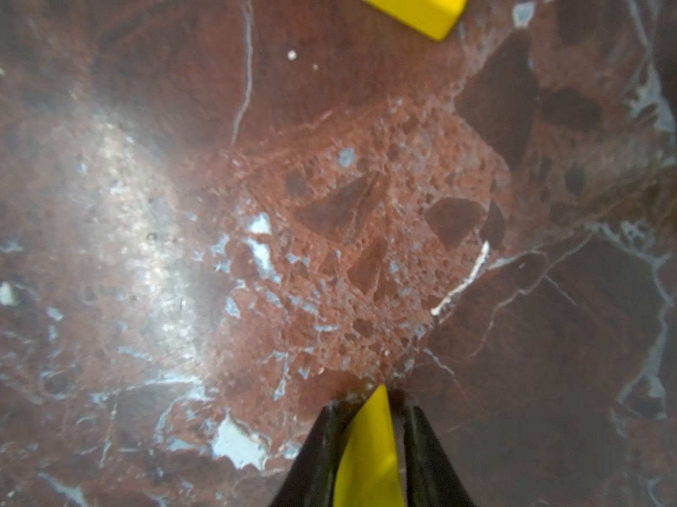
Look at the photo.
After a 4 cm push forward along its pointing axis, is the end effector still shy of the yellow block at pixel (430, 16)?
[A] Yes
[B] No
[B] No
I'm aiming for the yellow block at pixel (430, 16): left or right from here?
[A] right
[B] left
[A] right
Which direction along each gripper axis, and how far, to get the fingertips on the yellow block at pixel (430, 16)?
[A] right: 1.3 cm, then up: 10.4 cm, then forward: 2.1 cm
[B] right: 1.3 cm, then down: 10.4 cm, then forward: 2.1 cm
[A] right: 1.3 cm, then up: 10.4 cm, then forward: 2.1 cm
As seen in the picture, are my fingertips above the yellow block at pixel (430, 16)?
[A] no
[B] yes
[A] no
